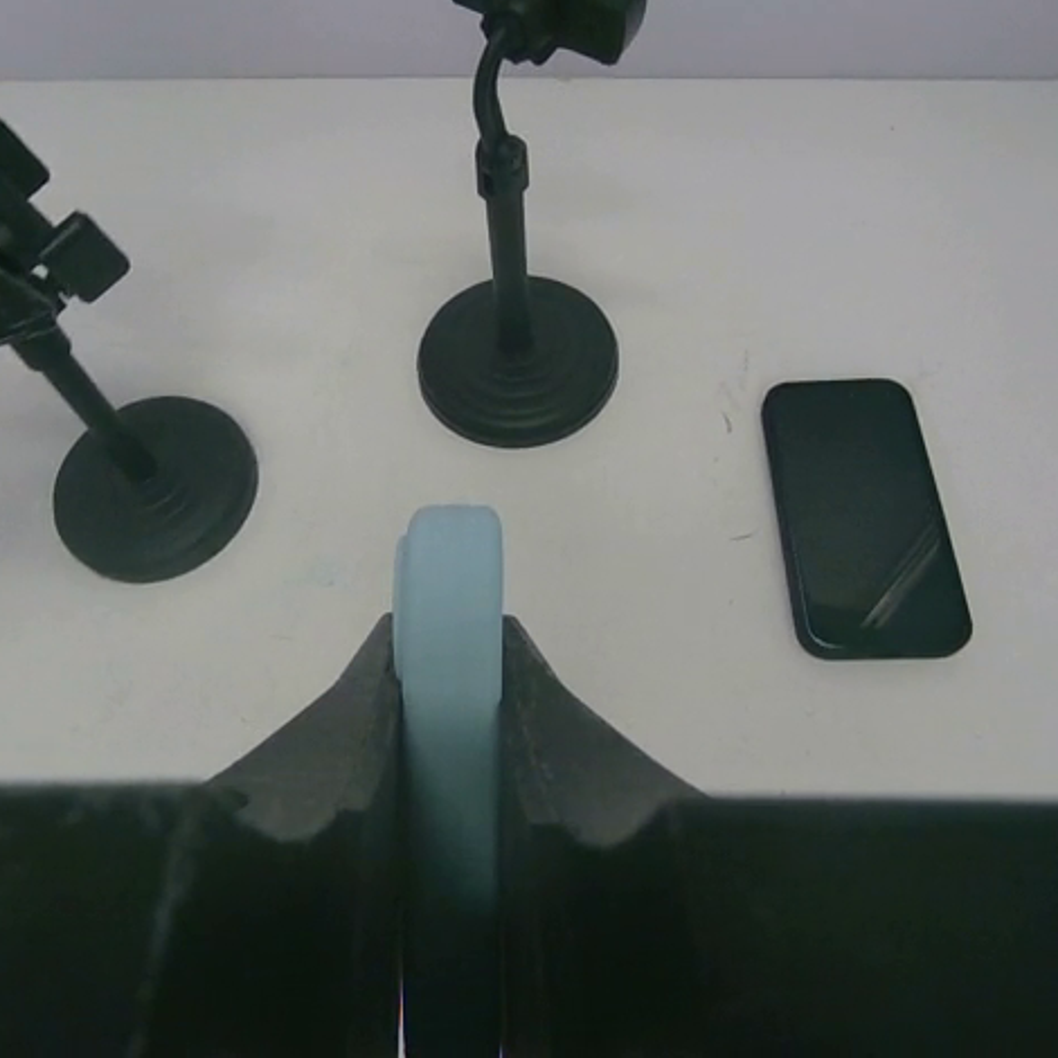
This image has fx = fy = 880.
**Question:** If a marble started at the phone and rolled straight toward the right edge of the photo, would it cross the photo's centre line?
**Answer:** no

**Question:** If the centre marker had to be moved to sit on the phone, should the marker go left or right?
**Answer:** right

